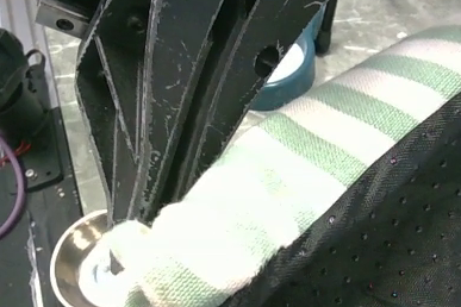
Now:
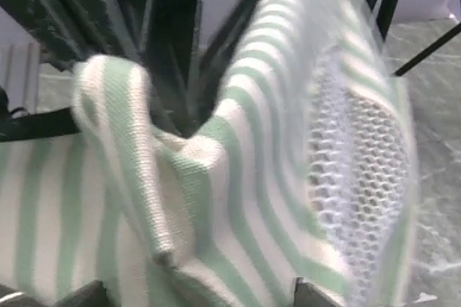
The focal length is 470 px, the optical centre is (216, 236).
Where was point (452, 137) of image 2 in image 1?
out of view
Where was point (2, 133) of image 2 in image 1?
moved
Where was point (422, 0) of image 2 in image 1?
out of view
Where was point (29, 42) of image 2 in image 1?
out of view
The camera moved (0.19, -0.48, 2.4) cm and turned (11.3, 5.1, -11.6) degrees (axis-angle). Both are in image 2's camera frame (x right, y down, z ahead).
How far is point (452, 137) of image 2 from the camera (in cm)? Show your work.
In image 1: out of view, so can't triangulate
Depth ≈ 63.0 cm
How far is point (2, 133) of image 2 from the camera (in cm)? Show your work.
In image 1: it moved, so can't triangulate
Depth ≈ 18.2 cm
